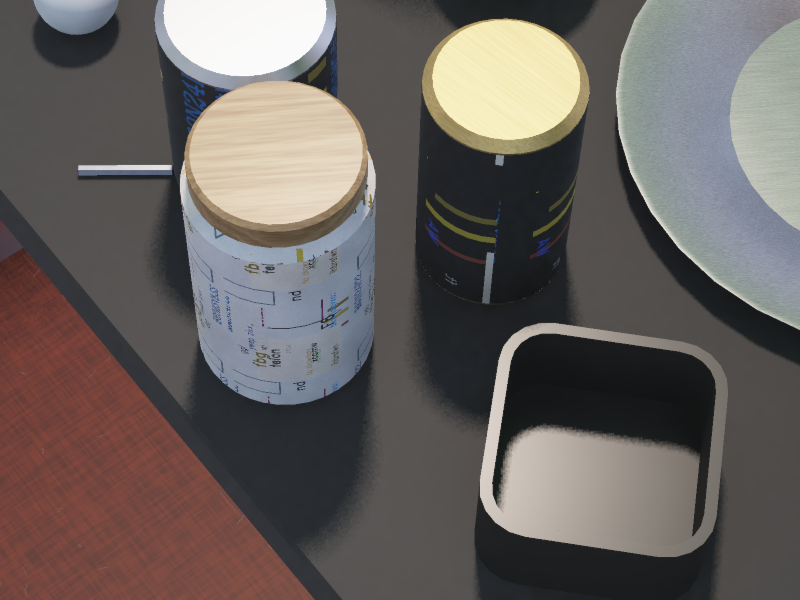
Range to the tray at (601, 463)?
894 mm

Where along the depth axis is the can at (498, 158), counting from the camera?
836 mm

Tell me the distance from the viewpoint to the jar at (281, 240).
798 mm

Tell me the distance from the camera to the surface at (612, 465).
894 mm

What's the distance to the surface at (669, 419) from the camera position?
905 mm

